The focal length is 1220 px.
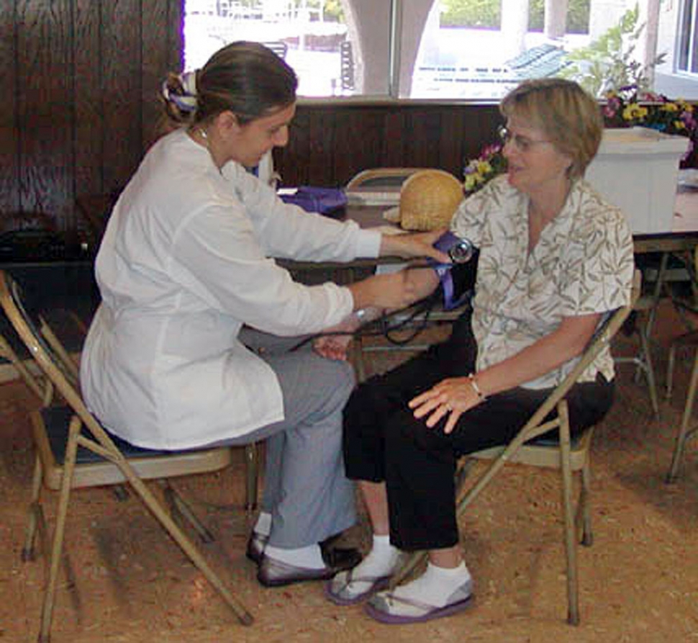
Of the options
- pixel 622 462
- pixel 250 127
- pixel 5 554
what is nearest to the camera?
pixel 250 127

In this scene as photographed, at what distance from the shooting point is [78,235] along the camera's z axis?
5.08 m

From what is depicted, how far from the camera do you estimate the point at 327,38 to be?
5586mm

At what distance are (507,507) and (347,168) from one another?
255 centimetres

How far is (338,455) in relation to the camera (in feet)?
9.34

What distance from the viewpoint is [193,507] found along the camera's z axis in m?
3.38

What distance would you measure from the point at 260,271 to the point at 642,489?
159cm

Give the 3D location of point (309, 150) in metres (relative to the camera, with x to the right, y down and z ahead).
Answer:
(-0.18, -0.78, 5.54)

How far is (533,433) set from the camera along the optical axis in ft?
8.91

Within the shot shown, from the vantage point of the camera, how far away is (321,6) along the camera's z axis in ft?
18.2

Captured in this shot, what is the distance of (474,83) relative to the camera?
5848 millimetres

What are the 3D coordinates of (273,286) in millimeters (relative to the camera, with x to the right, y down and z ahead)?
(-158, -73, 2531)

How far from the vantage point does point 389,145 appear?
5652 millimetres

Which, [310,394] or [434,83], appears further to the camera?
[434,83]

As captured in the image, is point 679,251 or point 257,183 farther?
point 679,251

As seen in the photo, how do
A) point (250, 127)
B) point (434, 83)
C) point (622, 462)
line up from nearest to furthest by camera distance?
point (250, 127)
point (622, 462)
point (434, 83)

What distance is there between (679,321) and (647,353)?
3.97 feet

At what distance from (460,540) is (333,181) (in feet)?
8.89

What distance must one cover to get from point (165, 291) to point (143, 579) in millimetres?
848

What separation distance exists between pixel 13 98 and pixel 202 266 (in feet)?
8.76

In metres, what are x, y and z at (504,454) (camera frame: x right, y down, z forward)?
(0.35, 0.30, 2.72)

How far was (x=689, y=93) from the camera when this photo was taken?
631cm

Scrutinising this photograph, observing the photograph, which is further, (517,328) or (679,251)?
(679,251)
